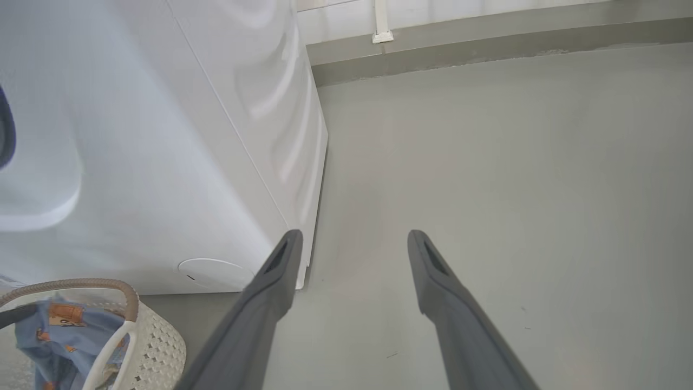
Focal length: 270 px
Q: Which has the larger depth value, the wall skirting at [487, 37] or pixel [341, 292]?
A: the wall skirting at [487, 37]
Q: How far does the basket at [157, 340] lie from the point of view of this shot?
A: about 32.1 cm
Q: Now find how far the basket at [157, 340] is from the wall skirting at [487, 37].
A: about 100.5 cm
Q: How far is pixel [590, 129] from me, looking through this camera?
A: about 54.1 cm
